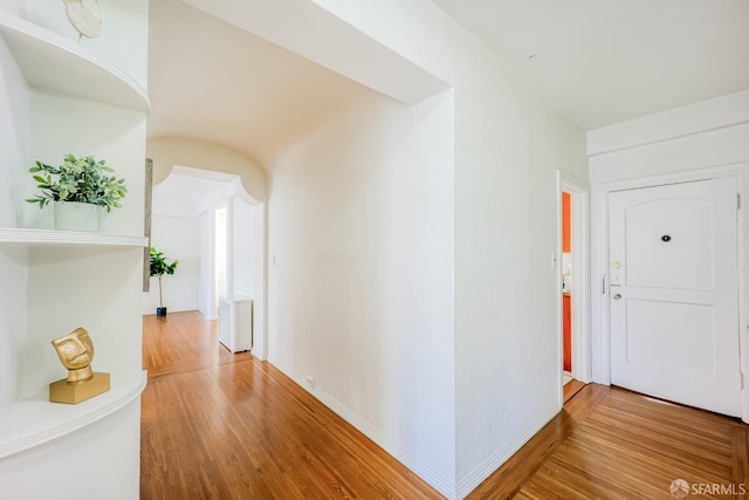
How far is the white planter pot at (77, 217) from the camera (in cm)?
84.1
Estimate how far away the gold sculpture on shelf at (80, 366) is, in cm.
84.7
